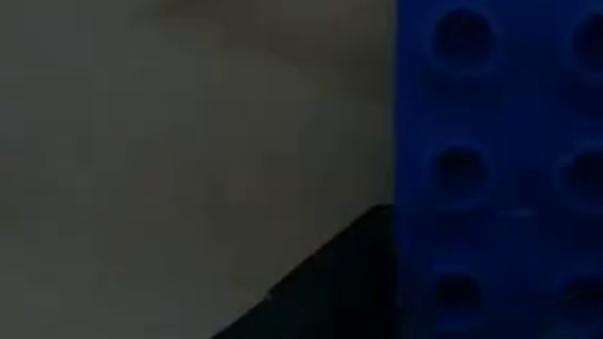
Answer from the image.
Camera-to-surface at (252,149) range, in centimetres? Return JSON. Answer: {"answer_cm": 12.0}
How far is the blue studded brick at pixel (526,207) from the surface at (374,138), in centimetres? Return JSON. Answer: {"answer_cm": 3.4}
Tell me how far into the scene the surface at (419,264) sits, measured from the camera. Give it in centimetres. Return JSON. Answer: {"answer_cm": 9.2}
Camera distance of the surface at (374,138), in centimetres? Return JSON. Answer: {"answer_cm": 11.4}
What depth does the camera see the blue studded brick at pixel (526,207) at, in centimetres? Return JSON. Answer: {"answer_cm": 8.6}
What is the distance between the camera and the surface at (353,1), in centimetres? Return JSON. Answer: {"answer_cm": 10.8}
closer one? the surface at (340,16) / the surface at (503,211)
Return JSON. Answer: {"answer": "surface at (503,211)"}
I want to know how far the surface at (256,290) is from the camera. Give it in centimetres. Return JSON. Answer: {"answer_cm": 12.8}
